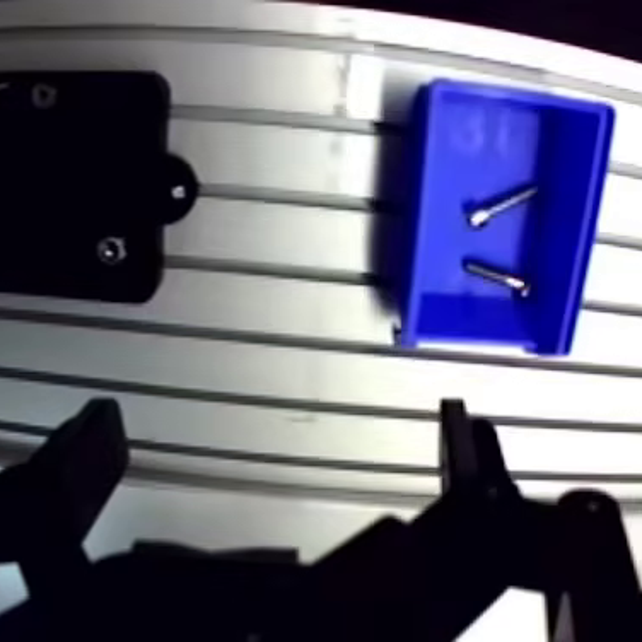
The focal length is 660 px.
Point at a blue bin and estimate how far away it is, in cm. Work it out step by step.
Position in the image: (506, 139)
Opposite edges: (410, 211), (595, 232)
Span in the image = √((595 − 410)² + (232 − 211)²) = 186 px
Real span ≈ 10.5 cm
Distance = focal length × real span / span in the image = 660 × 10.5 / 186 = 37.3 cm
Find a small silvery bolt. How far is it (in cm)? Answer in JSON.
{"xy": [111, 246], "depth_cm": 39.5}
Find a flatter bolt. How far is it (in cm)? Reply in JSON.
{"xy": [475, 268], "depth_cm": 42.4}
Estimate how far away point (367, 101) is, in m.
0.383
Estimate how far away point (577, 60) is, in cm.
37.9
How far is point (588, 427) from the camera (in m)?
0.501
